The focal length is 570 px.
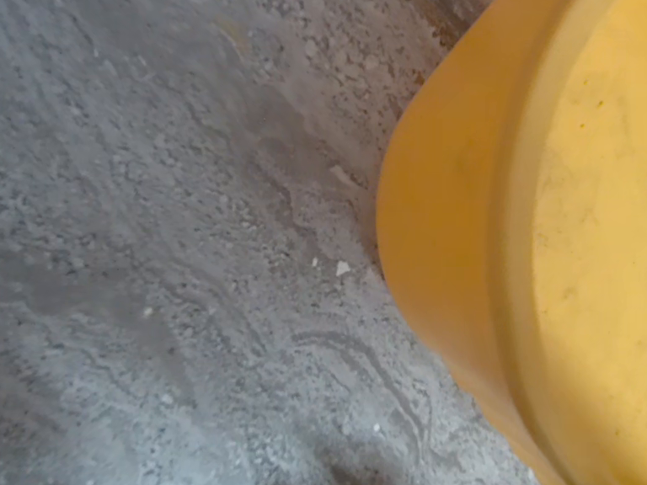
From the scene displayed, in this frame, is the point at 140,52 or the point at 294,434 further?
the point at 294,434

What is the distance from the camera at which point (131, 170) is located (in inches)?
4.69

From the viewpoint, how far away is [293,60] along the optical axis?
0.130 m

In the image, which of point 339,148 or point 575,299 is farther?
point 575,299

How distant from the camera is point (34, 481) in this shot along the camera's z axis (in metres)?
0.118

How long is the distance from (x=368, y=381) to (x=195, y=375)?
44 mm

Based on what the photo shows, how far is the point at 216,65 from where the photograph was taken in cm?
12.3

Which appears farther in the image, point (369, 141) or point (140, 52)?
point (369, 141)

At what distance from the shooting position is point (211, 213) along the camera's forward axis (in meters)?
0.126

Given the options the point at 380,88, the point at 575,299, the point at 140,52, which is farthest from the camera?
the point at 575,299

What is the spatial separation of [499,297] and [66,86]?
0.292 feet

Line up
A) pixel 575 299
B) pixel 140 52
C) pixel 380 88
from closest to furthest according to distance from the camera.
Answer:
pixel 140 52
pixel 380 88
pixel 575 299

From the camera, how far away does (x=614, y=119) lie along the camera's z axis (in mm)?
166

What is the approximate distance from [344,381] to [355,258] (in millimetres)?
29

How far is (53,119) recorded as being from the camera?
11.3 cm

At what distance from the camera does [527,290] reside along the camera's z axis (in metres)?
0.078

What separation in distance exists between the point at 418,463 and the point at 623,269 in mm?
88

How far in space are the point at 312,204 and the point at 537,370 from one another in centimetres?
6.9

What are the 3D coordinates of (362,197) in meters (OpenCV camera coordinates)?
(0.010, -0.010, 0.140)

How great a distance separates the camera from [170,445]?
0.128 meters

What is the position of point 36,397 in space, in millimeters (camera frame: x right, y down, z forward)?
(-55, 28, 117)

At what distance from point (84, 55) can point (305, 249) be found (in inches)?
2.33

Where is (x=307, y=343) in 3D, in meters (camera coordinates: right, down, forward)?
(-0.003, 0.023, 0.138)
